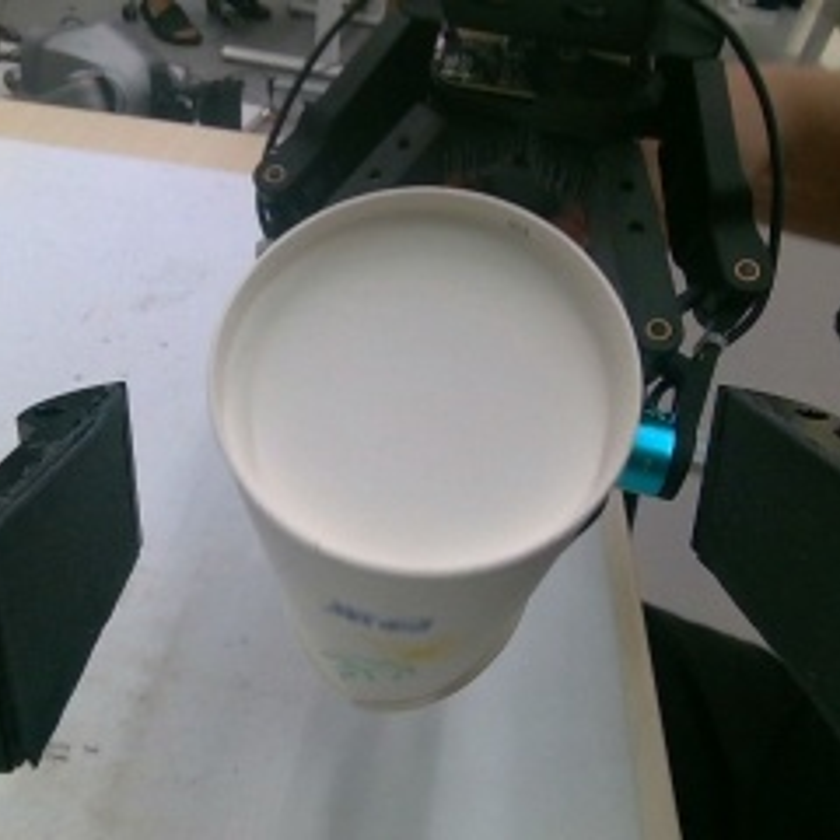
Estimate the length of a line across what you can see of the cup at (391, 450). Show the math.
Physical size ≈ 5.4 cm
Opposite edges: (248, 508), (635, 352)
Apparent size = √((635 − 248)² + (508 − 352)²) = 417 px
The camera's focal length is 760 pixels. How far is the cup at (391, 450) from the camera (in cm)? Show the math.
Distance = focal length × physical size / apparent size = 760 × 5.4 / 417 = 9.8 cm
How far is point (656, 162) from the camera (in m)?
0.17
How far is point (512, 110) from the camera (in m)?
0.17
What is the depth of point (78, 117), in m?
0.57
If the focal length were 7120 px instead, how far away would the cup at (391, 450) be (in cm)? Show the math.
Distance = focal length × physical size / apparent size = 7120 × 5.4 / 417 = 92.2 cm
